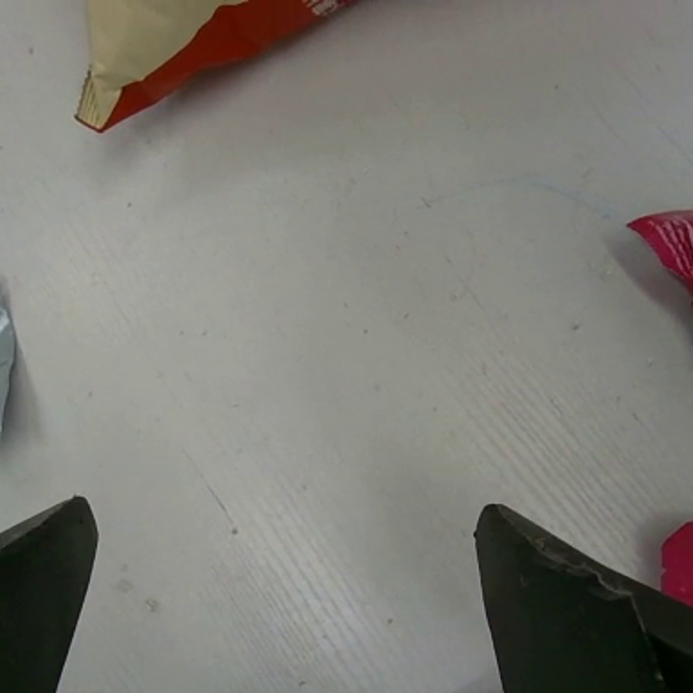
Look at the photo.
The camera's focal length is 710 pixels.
<question>What's the left-right separation from the fingertips to the chip bag at pixel 152,45? Measure in inches. Format: JSON Positive means right.</question>
<answer>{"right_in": -2}</answer>
<question>Would a 10in advance of the TCP along its approach vector fall short of the chip bag at pixel 152,45? Format: JSON</question>
<answer>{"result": false}</answer>
